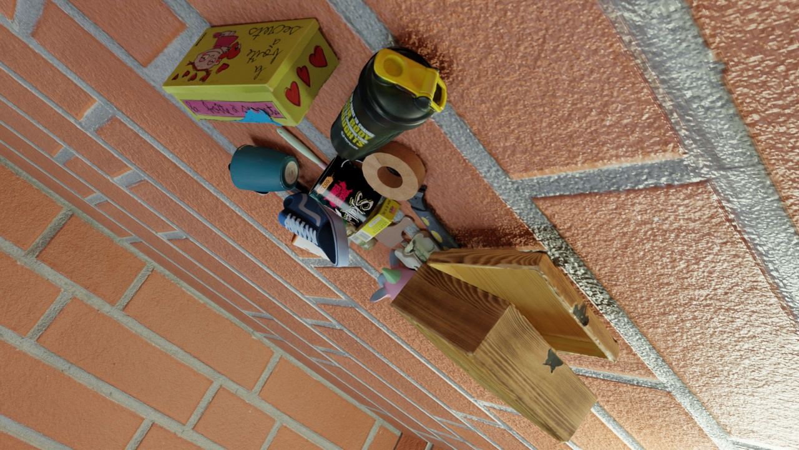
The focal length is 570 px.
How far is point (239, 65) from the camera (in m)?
0.723
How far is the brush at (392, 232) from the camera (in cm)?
108.4
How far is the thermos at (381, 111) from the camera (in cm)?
72.1
